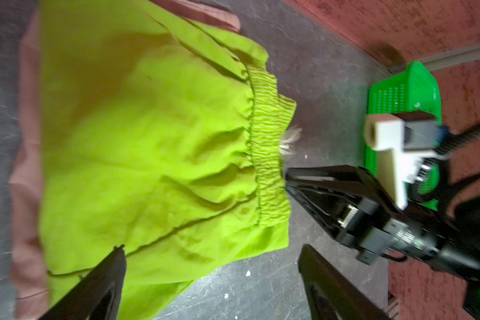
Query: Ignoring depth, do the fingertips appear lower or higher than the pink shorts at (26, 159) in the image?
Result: The fingertips are lower in the image.
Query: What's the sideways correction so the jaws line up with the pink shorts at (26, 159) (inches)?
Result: That's 6.2 in to the left.
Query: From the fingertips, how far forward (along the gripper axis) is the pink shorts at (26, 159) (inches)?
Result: Estimated 3.3 in.
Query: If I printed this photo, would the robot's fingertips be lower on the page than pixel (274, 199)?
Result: Yes.
